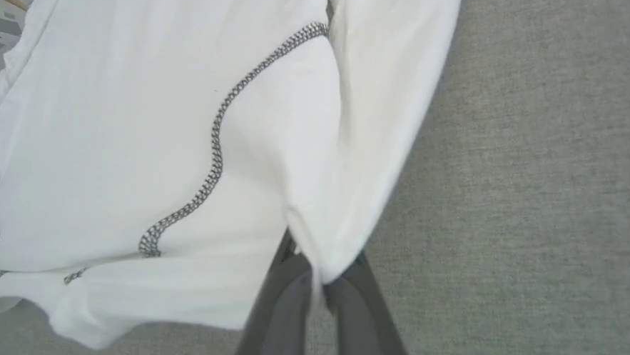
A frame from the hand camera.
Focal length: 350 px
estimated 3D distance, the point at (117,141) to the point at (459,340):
23.8 centimetres
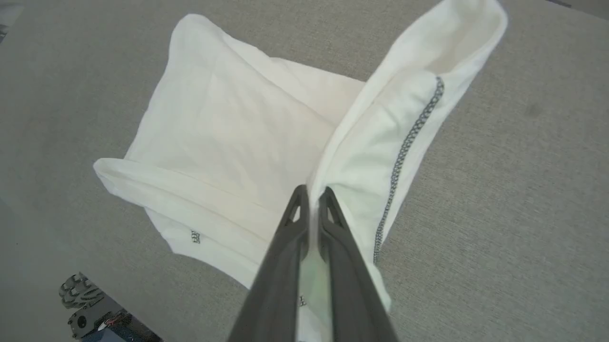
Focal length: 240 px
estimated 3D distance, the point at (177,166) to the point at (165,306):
12.8 centimetres
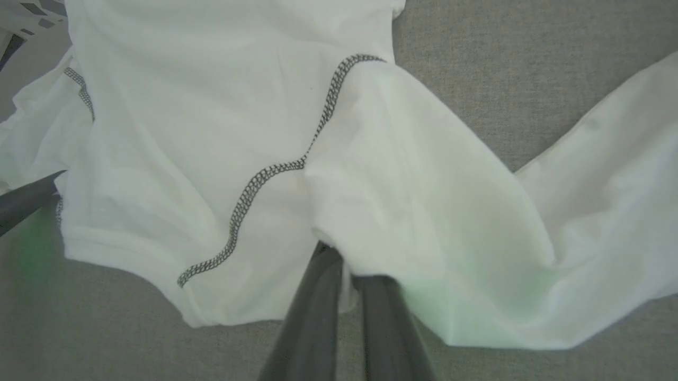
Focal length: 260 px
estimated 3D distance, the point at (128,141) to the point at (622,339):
29.0 centimetres
